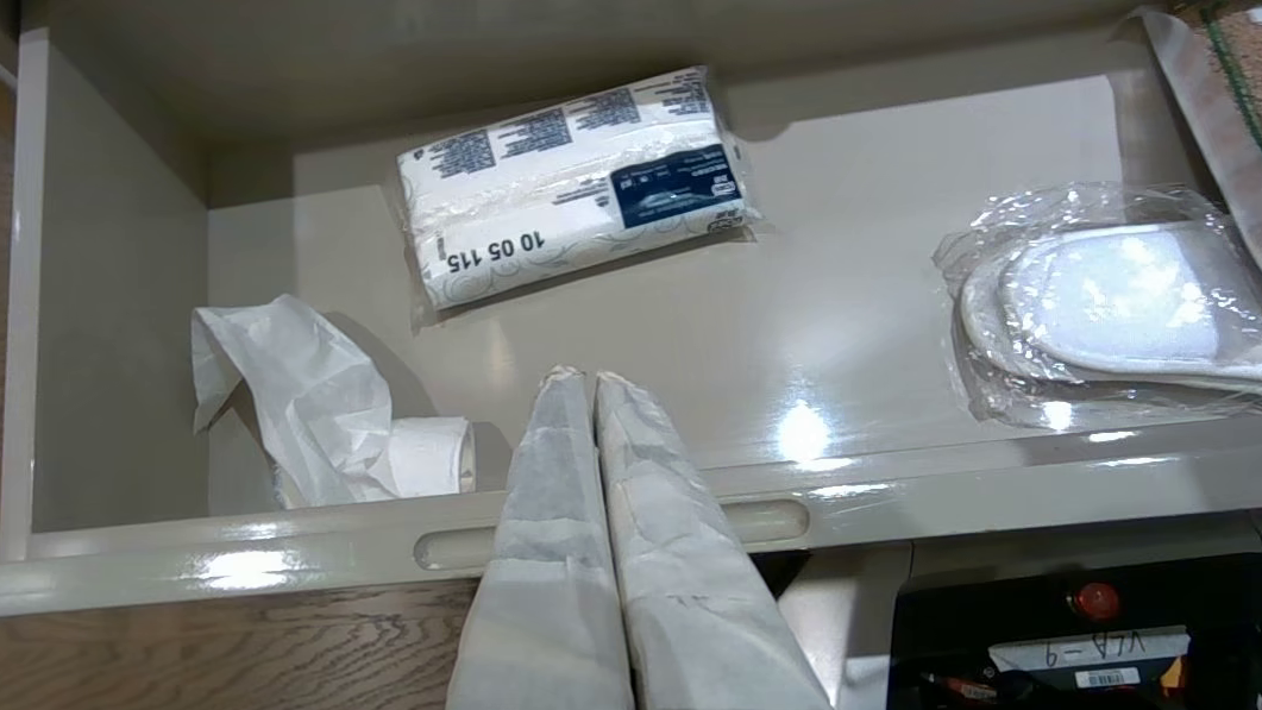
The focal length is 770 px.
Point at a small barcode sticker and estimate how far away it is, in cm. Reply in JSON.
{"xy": [1123, 676], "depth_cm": 55.2}
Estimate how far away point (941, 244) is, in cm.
46.3
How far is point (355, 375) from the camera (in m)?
0.435
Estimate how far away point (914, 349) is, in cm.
45.3
